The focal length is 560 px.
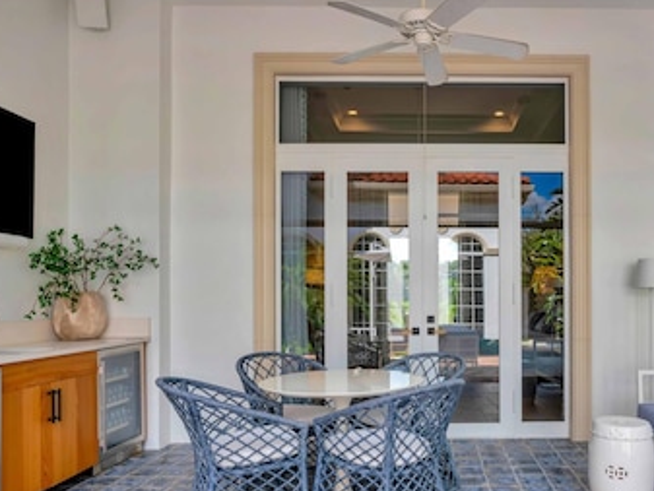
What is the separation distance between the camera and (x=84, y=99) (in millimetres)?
5094

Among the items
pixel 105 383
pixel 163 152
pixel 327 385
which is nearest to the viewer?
pixel 327 385

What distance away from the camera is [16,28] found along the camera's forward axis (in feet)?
15.1

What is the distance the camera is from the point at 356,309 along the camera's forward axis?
4.85m

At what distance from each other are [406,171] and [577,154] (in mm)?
1474

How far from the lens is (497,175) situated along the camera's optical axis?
15.5 ft

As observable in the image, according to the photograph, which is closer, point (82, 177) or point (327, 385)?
point (327, 385)

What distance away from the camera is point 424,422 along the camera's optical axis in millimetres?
2711

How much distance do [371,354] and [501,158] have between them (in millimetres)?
2048

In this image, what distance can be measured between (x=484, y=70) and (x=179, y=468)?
155 inches

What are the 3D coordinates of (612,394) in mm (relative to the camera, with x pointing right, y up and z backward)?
(2427, -1268, -4275)

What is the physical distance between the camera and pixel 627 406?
426 cm

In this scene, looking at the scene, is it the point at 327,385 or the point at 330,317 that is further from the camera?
the point at 330,317

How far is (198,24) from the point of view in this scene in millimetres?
5208

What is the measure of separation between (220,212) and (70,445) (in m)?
2.09

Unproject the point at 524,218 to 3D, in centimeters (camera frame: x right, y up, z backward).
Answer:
(174, 24, -466)

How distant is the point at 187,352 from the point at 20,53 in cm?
247

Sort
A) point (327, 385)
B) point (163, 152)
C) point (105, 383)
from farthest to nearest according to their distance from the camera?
1. point (163, 152)
2. point (105, 383)
3. point (327, 385)

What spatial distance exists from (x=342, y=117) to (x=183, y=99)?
1330 millimetres

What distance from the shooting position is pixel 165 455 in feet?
14.8

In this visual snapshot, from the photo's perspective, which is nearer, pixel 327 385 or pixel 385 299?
pixel 327 385

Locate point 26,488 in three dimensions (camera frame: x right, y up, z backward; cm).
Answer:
(-164, -138, -339)

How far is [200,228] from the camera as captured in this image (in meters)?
5.02
